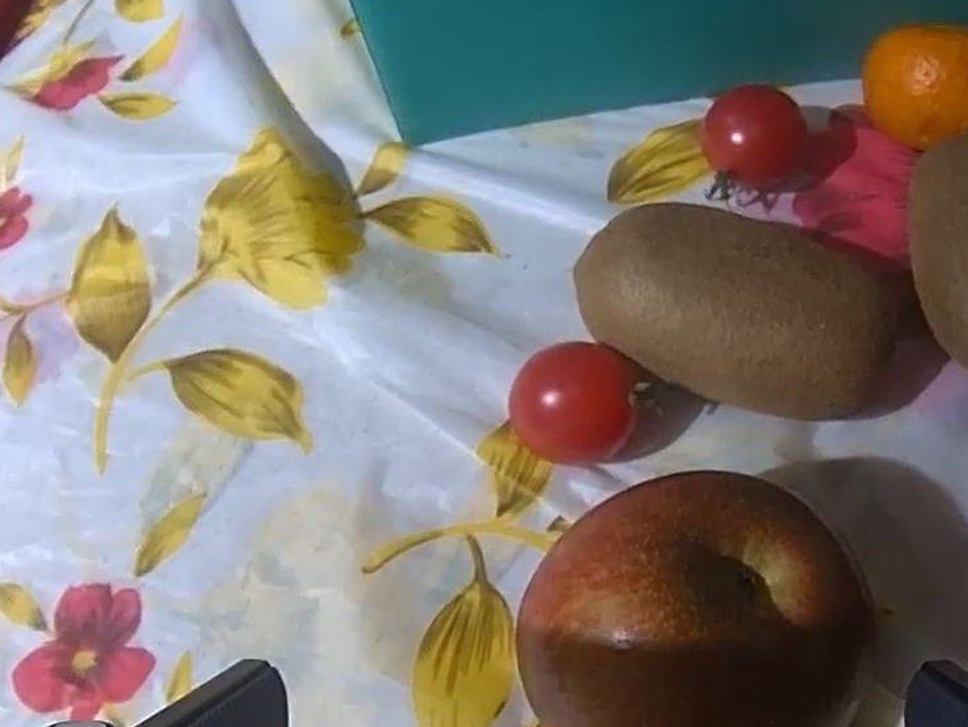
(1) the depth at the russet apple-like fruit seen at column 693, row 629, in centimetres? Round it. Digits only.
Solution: 16
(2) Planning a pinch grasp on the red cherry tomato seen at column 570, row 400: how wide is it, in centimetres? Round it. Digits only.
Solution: 3
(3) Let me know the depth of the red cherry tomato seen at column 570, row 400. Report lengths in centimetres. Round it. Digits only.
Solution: 21
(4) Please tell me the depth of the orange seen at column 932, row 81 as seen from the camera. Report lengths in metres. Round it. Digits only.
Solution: 0.23
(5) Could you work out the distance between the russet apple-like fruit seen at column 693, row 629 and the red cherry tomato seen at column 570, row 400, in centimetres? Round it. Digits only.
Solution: 7
